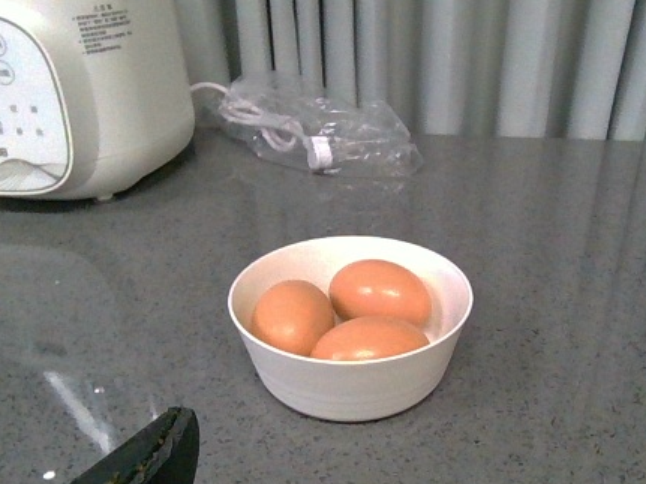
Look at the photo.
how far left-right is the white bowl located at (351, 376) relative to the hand Looks like 2.1 centimeters left.
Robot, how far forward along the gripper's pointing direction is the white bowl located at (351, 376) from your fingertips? Estimated 12.5 centimeters.
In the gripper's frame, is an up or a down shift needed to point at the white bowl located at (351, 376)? It's down.
